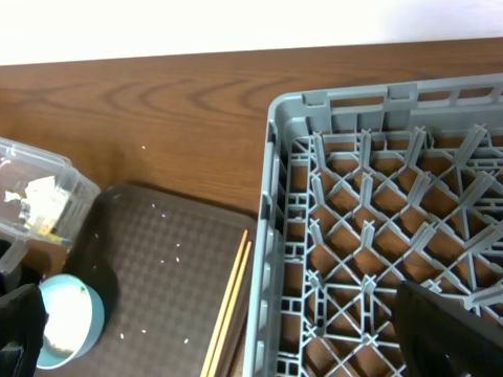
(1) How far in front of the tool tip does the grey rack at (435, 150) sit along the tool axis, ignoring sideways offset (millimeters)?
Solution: 326 mm.
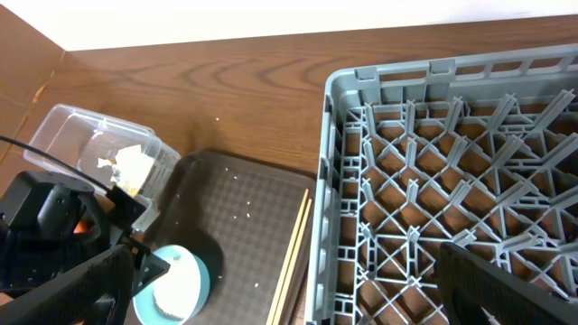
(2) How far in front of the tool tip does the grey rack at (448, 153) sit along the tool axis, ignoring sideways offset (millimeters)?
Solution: 307 mm.
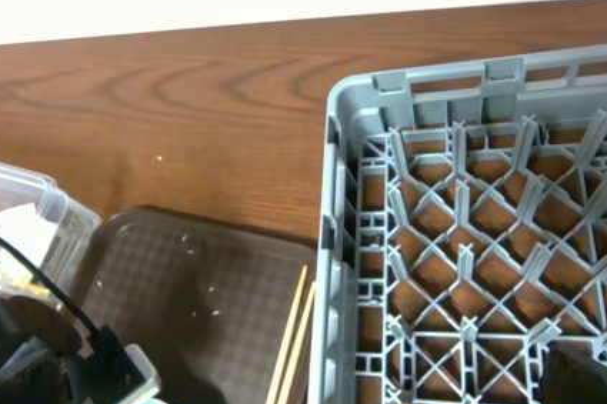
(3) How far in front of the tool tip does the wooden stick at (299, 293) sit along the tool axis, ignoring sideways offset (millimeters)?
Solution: 313 mm.
